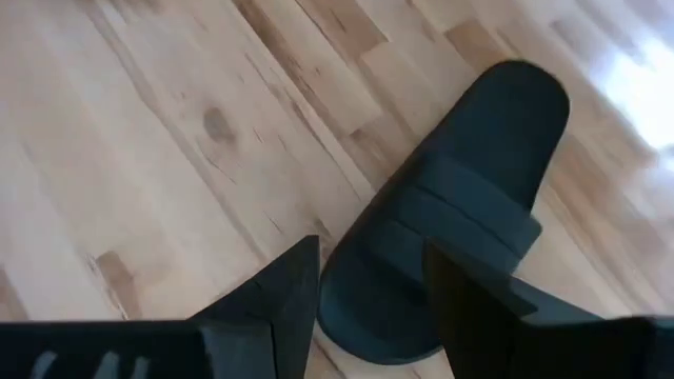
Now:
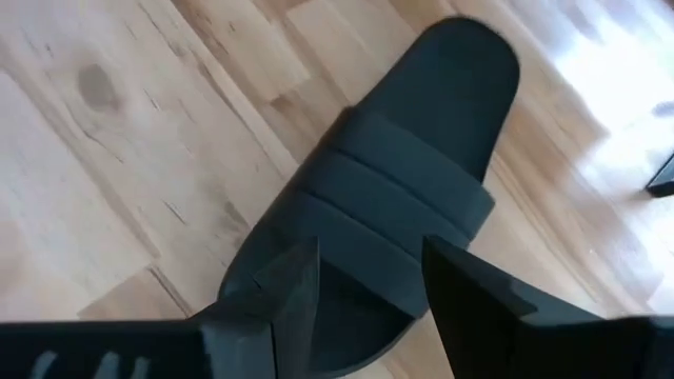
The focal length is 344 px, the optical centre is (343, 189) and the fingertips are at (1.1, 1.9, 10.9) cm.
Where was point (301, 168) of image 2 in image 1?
[379, 195]
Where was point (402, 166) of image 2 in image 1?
[463, 196]
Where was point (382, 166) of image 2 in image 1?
[445, 194]
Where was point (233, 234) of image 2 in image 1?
[321, 244]
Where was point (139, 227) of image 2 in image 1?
[250, 237]
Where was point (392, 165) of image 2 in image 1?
[454, 194]
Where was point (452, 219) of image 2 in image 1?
[505, 242]
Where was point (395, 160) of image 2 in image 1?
[456, 190]
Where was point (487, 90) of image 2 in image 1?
[539, 123]
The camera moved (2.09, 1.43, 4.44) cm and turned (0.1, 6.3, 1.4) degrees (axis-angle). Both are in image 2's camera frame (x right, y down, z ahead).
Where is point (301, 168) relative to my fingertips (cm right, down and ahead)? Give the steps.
Match in image 1: (379, 195)
Lens distortion: small
With the camera's turn undone = (379, 195) rotated by (-0.1, -6.3, -1.4) degrees = (341, 195)
Parallax in x = 341 − 301 = 40 px
Pixels from centre = 341 − 343 = -2 px
Depth = (focal length × move right − pixels from centre × move ahead) / parallax = (344 × 2.09 − (-2) × 4.44) / 40 = (718.96 − (-8.88)) / 40 = 727.84 / 40 = 18.2 cm
Right of the camera = (x − centre x) × depth / focal length = (301 − 343) × 18.2 / 344 = -2.2 cm
Down from the camera = (y − centre y) × depth / focal length = (168 − 189) × 18.2 / 344 = -1.1 cm
From the fingertips = (right, down, depth) − fingertips = (-2.2, -1.1, 18.2) − (1.1, 1.9, 10.9) = (-3.3, -3.0, 7.3) cm
Between the fingers? no
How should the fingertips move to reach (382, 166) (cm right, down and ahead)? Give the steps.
Match in image 1: (445, 194)
Lens distortion: small
With the camera's turn undone = (445, 194) rotated by (-0.1, -6.3, -1.4) degrees = (405, 192)
Parallax in y = 192 − 166 = 26 px
Pixels from centre = 192 − 189 = 3 px
Depth = (focal length × move down − pixels from centre × move ahead) / parallax = (344 × 1.43 − 3 × 4.44) / 26 = (491.92 − 13.32) / 26 = 478.6 / 26 = 18.4 cm
Right of the camera = (x − centre x) × depth / focal length = (382 − 343) × 18.4 / 344 = 2.1 cm
Down from the camera = (y − centre y) × depth / focal length = (166 − 189) × 18.4 / 344 = -1.2 cm
From the fingertips = (right, down, depth) − fingertips = (2.1, -1.2, 18.4) − (1.1, 1.9, 10.9) = (1.0, -3.1, 7.5) cm
Between the fingers? no
